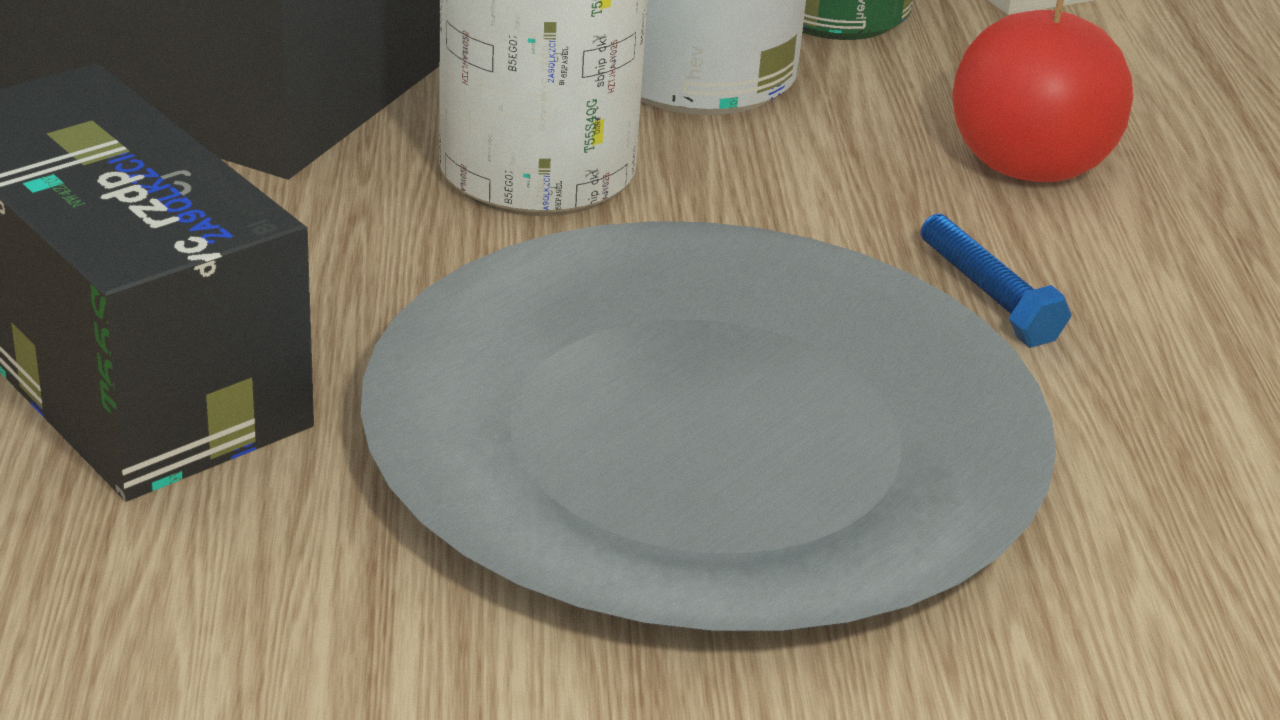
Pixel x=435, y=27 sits 84.4 cm from the camera.
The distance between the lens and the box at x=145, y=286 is 57.9 cm.
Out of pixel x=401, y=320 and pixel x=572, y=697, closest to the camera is pixel x=572, y=697.
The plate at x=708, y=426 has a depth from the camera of 65.5 cm.
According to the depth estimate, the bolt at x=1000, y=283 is 72.0 cm from the camera.
